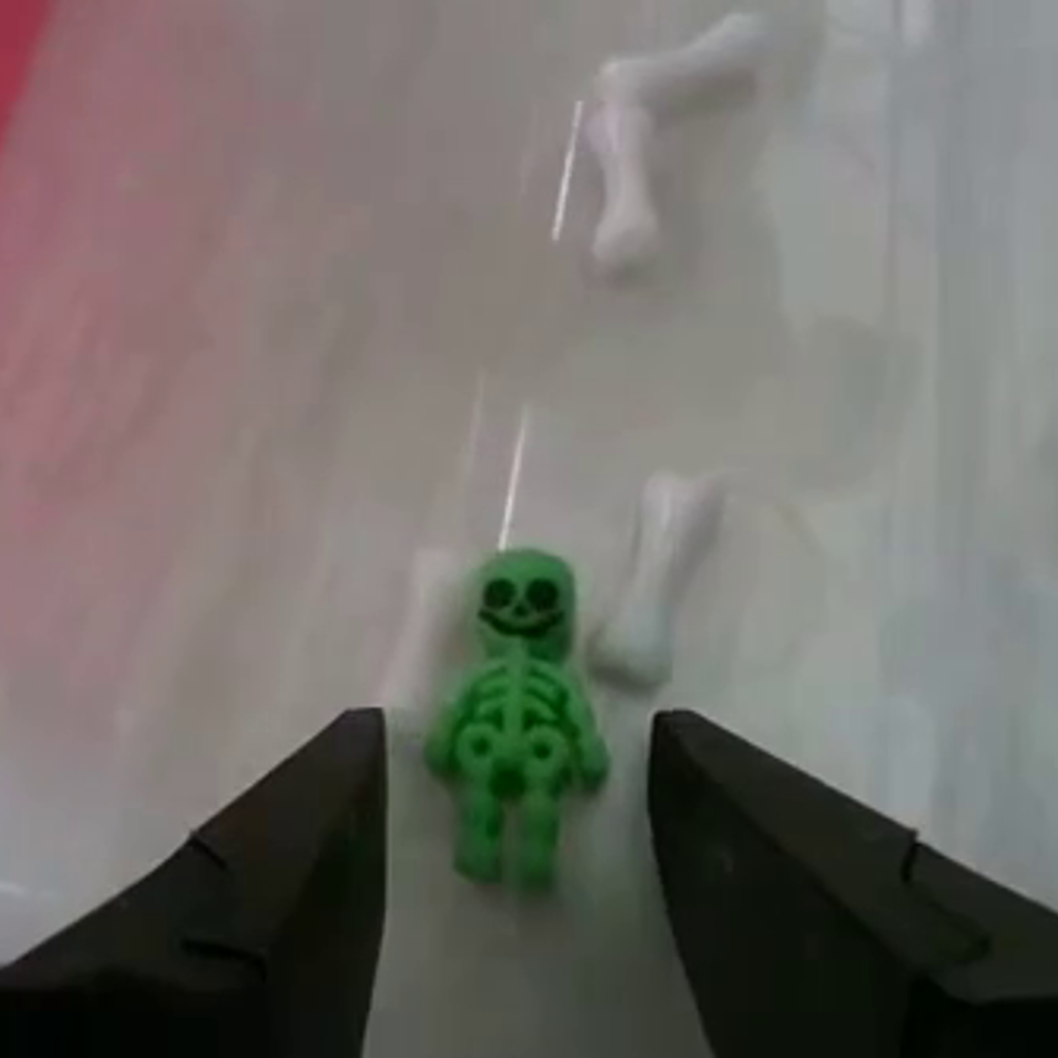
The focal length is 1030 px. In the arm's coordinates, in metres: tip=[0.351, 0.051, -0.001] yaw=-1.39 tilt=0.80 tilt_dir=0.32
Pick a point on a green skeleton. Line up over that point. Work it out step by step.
Green skeleton: pixel (516, 712)
Where the gripper would land: (523, 756)
Error right in the image ≈ 0.000 m
Error up in the image ≈ 0.003 m
Image right, in the arm's axes = (cos(yaw), sin(yaw)) = (cos(-1.39), sin(-1.39)) = (0.180, -0.984)
Image up, in the arm's axes = (-sin(yaw), cos(yaw)) = (0.984, 0.180)
Move = error right · image right + error up · image up = 0.000 · (0.180, -0.984) + 0.003 · (0.984, 0.180) = (0.003, 0.001) m
Goal = tip + move = (0.351, 0.051) + (0.003, 0.001) = (0.354, 0.052) m
Distance to move = √(0.003² + 0.001²) = 0.003 m
Lined up already (within 0.02 m)? 0.003 < 0.02, so yes
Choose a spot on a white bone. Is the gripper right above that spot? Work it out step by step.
White bone: pixel (664, 576)
Where the gripper would land: (523, 756)
Error right in the image ≈ 0.017 m
Error up in the image ≈ 0.020 m
Image right, in the arm's axes = (cos(yaw), sin(yaw)) = (cos(-1.39), sin(-1.39)) = (0.180, -0.984)
Image up, in the arm's axes = (-sin(yaw), cos(yaw)) = (0.984, 0.180)
Move = error right · image right + error up · image up = 0.017 · (0.180, -0.984) + 0.020 · (0.984, 0.180) = (0.023, -0.013) m
Goal = tip + move = (0.351, 0.051) + (0.023, -0.013) = (0.374, 0.038) m
Distance to move = √(0.023² + (-0.013)²) = 0.026 m
Lined up (within 0.02 m)? 0.026 ≥ 0.02, so no
